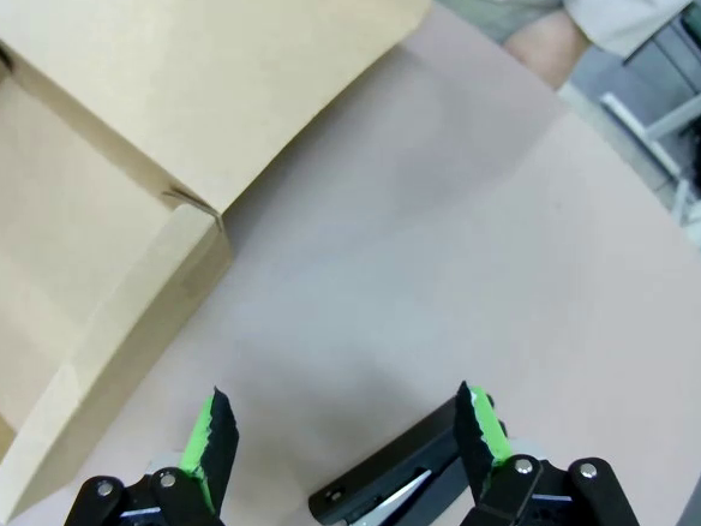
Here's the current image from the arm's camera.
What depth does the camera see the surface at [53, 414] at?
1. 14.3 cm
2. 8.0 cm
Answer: 1
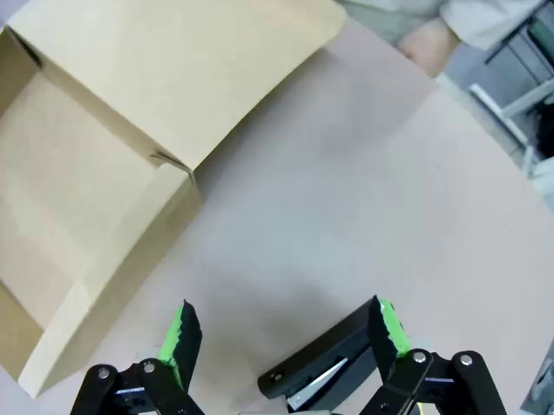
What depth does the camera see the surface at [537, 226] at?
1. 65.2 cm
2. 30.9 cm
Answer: 2
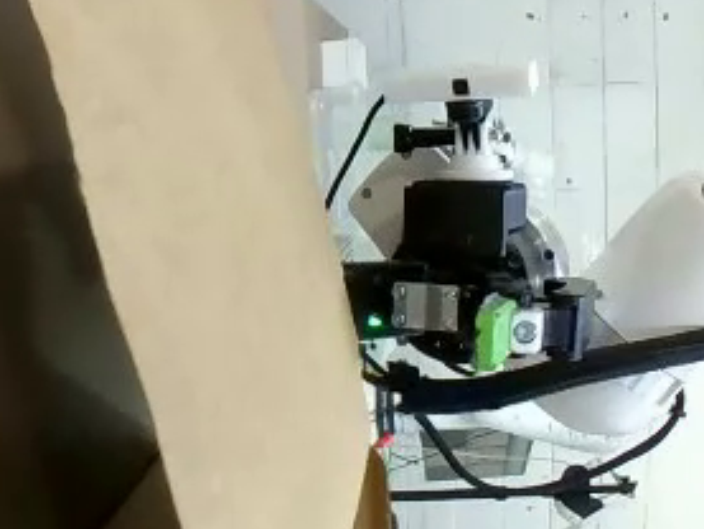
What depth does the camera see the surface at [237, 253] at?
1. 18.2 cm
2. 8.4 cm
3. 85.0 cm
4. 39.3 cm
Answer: 1
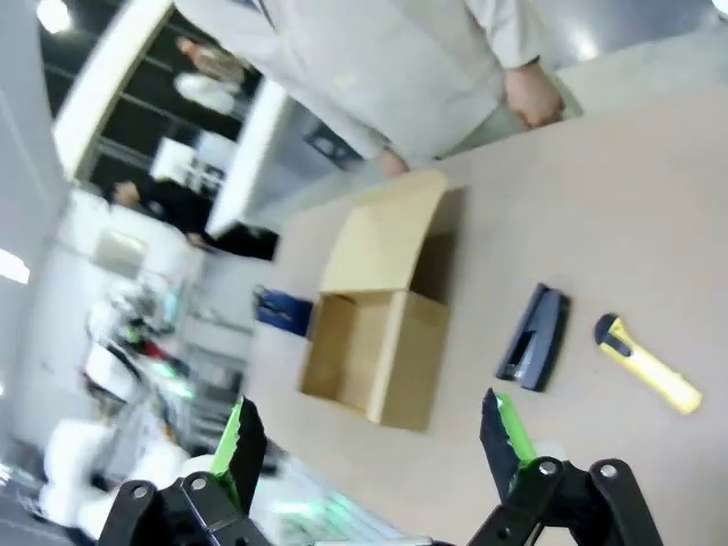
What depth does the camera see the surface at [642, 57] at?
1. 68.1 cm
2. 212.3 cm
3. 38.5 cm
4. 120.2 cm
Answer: 4
